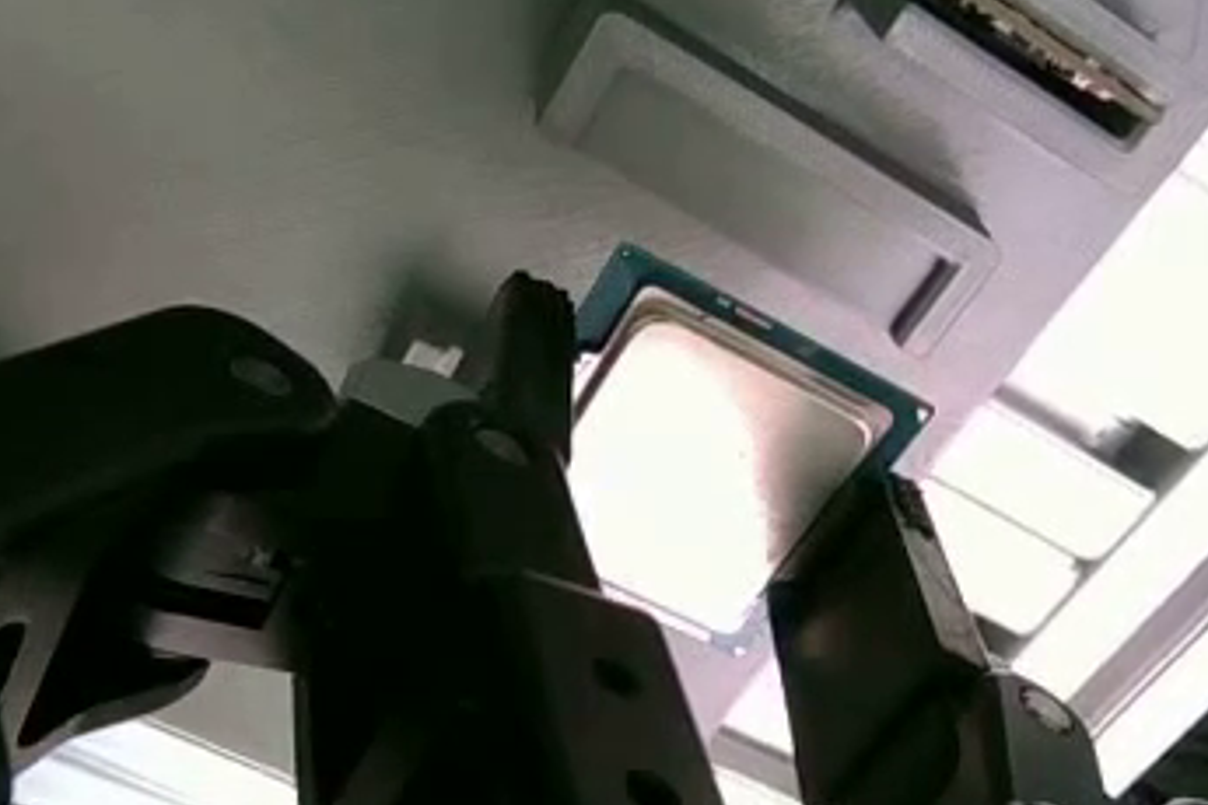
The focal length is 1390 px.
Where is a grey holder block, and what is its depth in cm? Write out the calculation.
Pixel: (649, 99)
Edges: (573, 57), (971, 299)
Span in the image = √((971 - 573)² + (299 - 57)²) = 466 px
True span ≈ 5.8 cm
Distance from the camera = focal length × true span / span in the image = 1390 × 5.8 / 466 = 17.3 cm
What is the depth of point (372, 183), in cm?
17.8
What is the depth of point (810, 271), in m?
0.173
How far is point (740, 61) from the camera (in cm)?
16.9
